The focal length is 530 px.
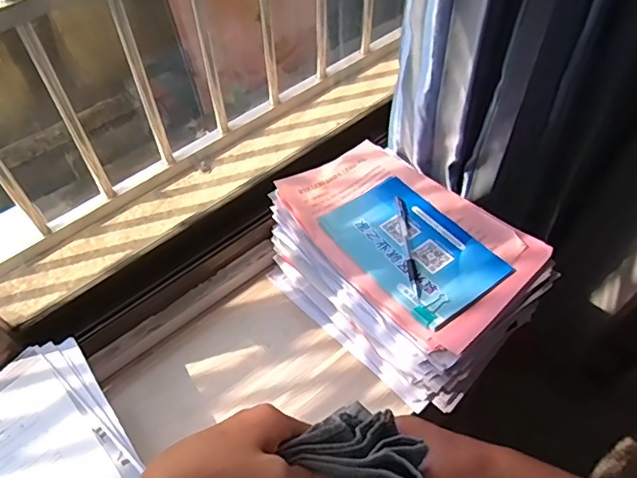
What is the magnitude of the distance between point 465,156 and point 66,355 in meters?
0.603

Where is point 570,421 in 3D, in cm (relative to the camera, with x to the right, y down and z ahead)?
(83.7, 60.7, 182.0)

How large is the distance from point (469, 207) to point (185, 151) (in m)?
0.498

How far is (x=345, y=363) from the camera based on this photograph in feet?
2.417

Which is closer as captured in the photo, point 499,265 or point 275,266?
point 499,265

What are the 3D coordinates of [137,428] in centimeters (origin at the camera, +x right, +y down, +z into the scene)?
(-24.3, 25.5, 69.1)

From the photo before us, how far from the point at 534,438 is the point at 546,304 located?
1.570 ft

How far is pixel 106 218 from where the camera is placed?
85.7cm

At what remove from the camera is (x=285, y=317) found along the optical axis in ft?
2.600

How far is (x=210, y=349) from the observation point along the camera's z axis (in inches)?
29.88

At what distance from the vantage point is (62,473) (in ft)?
1.754

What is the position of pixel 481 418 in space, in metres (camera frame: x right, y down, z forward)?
(0.559, 0.619, 1.857)

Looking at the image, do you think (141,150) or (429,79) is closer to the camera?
(429,79)

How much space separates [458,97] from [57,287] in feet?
2.107

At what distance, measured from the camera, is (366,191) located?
776 millimetres

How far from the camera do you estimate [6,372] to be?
60.1 centimetres

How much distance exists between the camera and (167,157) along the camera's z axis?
2.938ft

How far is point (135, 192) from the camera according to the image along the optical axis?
879 millimetres

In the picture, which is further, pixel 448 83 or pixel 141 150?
pixel 141 150

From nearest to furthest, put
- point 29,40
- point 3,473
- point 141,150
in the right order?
point 3,473, point 29,40, point 141,150

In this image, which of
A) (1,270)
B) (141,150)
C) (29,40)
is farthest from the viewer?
(141,150)

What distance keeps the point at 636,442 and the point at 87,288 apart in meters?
1.589

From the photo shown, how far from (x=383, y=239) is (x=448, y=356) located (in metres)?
0.178
